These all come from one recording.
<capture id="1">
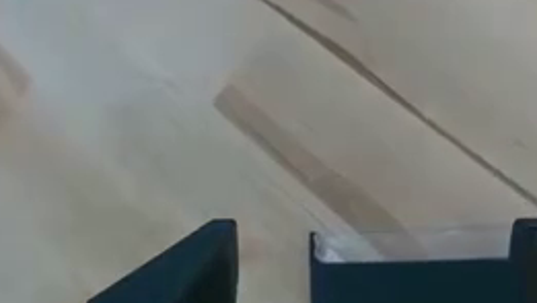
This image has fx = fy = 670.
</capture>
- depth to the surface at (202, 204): 10.2 in
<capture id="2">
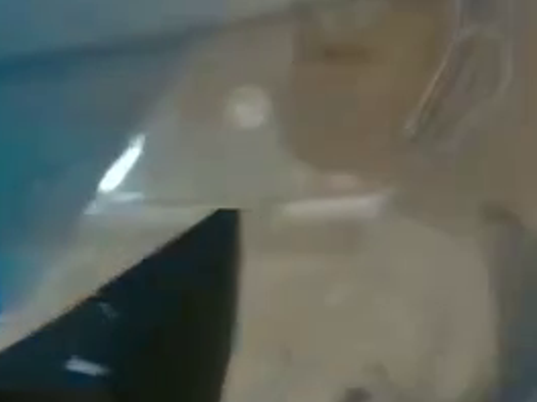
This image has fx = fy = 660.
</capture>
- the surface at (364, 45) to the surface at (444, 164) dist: 1.2 in
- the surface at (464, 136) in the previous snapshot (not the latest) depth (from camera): 8.7 in
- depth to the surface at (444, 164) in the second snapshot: 5.3 in
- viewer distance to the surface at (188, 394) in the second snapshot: 3.1 in
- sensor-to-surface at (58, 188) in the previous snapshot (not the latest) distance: 11.4 in
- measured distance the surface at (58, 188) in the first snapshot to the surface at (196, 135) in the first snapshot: 2.7 in
